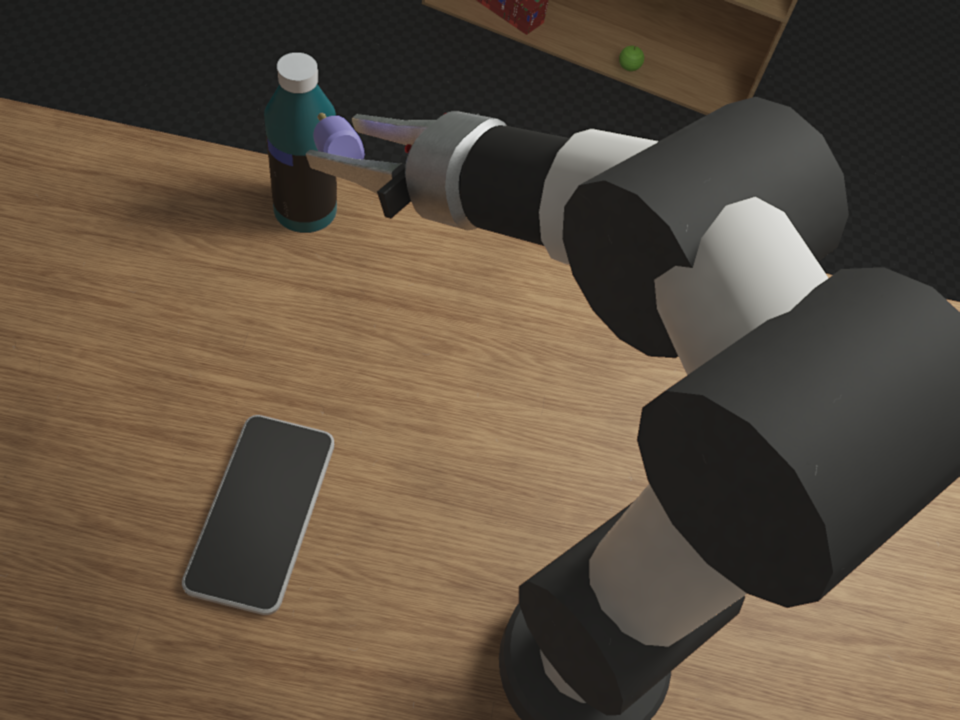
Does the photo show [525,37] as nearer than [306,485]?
No

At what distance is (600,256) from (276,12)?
211.6cm

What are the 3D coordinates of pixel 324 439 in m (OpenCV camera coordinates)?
(-0.121, 0.062, 0.775)

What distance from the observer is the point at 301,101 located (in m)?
0.770

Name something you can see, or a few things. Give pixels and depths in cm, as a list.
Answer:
- bottle (289, 143): 79.1 cm

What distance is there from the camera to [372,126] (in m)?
0.606

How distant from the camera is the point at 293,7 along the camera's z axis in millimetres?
2371

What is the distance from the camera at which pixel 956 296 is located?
2136 mm

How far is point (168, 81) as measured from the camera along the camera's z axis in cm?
220.2

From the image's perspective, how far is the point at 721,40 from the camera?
2.367 m

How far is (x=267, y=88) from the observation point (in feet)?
7.298

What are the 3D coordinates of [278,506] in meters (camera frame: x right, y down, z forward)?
(-0.151, 0.110, 0.742)

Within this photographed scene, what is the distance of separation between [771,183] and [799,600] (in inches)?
7.24

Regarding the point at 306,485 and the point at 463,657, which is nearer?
the point at 463,657

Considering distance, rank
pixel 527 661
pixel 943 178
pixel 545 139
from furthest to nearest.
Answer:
pixel 943 178, pixel 527 661, pixel 545 139

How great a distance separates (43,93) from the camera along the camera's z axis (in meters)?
2.142

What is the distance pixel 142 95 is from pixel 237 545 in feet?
5.611

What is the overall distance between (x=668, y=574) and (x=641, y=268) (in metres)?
0.140
